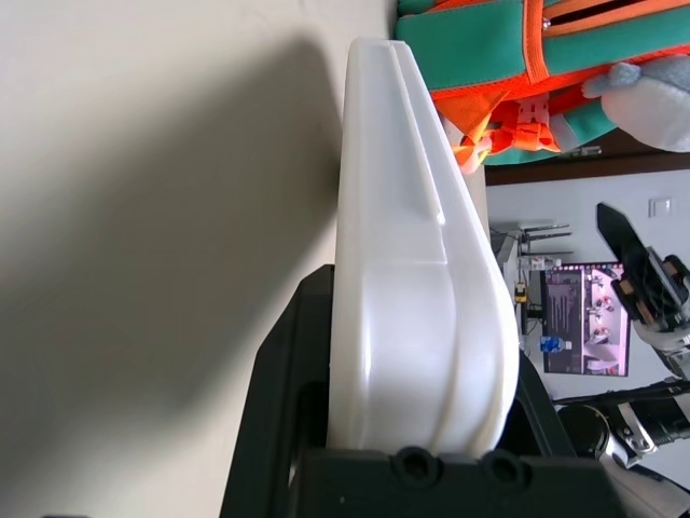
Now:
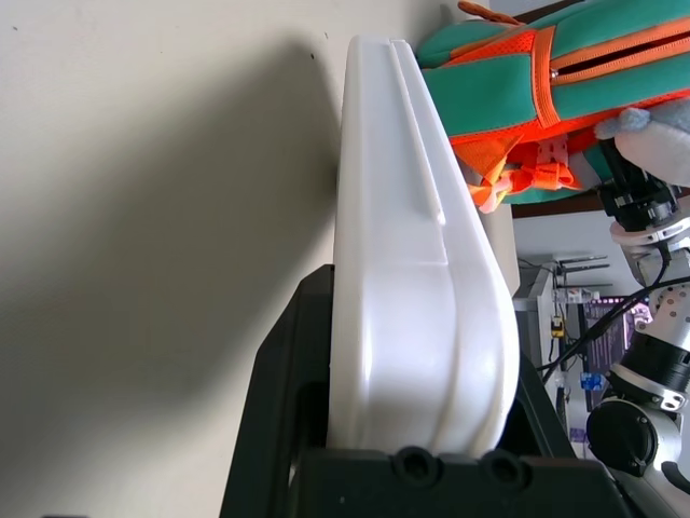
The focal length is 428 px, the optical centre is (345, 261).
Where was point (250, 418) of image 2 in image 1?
on the gripper
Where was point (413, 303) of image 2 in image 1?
moved
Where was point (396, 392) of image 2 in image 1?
moved
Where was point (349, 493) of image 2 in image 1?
on the gripper
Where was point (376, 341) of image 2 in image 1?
moved
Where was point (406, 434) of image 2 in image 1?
moved
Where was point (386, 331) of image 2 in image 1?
moved
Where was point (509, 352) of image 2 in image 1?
on the gripper
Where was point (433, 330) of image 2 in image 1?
moved
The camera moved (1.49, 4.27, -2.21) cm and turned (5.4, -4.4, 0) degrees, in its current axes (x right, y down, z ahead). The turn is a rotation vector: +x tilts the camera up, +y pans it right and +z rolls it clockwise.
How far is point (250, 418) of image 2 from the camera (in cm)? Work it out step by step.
In image 1: it moves with the camera, so can't triangulate
Depth: about 7.5 cm
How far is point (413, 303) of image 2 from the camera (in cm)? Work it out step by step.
In image 1: it moved, so can't triangulate
Depth: about 7.5 cm
